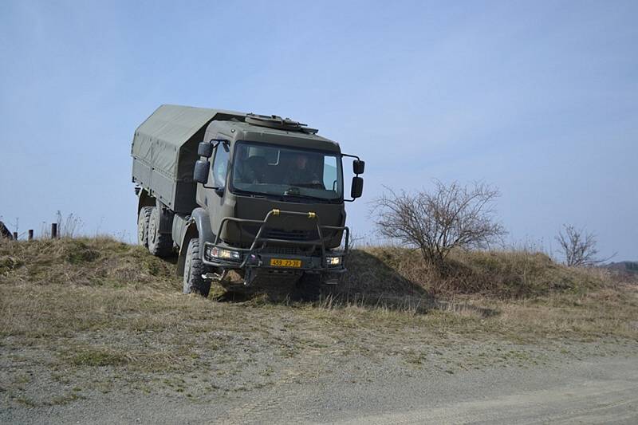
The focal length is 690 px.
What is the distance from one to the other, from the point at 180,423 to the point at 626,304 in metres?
15.0

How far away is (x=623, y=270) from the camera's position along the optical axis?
78.8 ft

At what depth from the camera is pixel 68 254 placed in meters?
14.7

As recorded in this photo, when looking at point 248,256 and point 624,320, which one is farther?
point 624,320

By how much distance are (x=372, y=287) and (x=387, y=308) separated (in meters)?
2.89

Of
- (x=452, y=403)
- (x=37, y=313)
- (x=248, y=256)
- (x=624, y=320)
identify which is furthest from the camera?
(x=624, y=320)

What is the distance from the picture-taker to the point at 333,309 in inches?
484

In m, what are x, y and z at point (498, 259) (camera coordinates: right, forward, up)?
(5.00, 19.27, -1.31)

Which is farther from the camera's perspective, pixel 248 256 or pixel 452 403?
pixel 248 256

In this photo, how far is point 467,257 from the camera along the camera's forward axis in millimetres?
18922

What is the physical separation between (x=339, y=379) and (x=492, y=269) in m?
11.9

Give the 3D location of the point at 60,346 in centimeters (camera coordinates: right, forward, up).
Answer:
(-301, 807, -156)

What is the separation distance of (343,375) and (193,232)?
20.3 feet

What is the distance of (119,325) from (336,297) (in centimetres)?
589

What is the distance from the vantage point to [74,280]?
1366 cm

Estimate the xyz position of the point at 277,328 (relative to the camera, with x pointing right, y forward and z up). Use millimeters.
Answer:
(-628, 10391, -1746)

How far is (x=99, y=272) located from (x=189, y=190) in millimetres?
2549

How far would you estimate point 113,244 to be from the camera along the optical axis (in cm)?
1597

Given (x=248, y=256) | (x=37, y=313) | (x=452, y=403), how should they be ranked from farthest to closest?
1. (x=248, y=256)
2. (x=37, y=313)
3. (x=452, y=403)

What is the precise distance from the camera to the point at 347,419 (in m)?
6.31

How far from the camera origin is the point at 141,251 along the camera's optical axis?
52.4ft

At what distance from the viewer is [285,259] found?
12.1 metres
